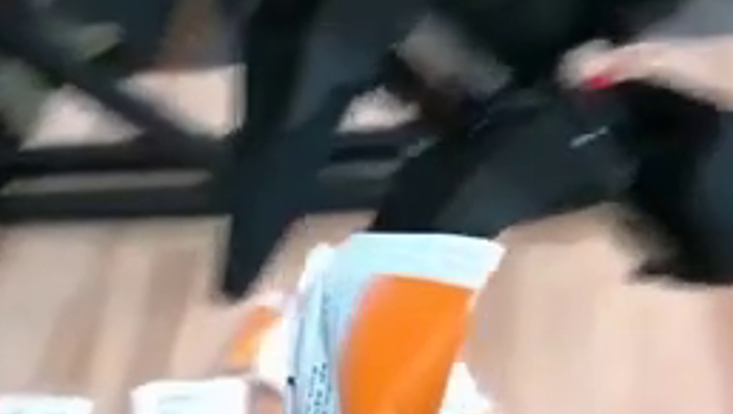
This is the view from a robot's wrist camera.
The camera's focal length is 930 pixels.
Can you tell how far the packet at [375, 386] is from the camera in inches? Looks like 3.9 inches.
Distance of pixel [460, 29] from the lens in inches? The camera is 8.6 inches from pixel [460, 29].
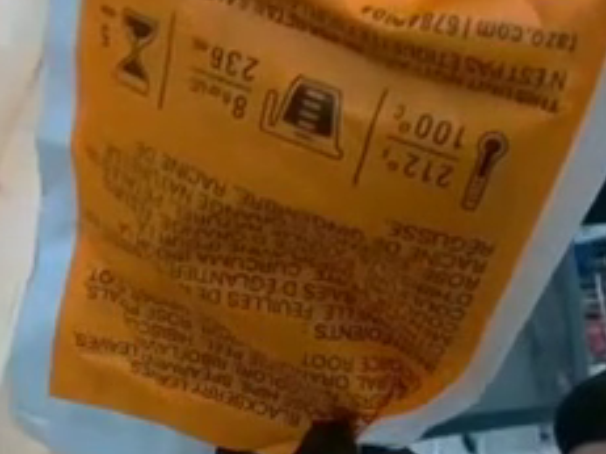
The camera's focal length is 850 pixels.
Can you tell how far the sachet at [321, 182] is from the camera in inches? Looks like 3.5 inches.
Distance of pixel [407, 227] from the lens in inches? The camera is 3.5 inches from pixel [407, 227].
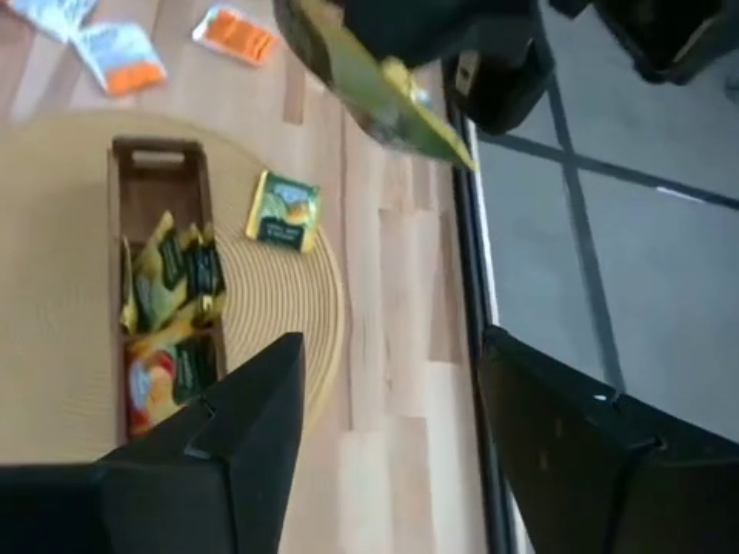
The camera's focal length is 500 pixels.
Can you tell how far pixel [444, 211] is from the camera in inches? Looks like 22.6 inches.
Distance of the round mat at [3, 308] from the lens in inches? The camera is 14.5 inches from the round mat at [3, 308].
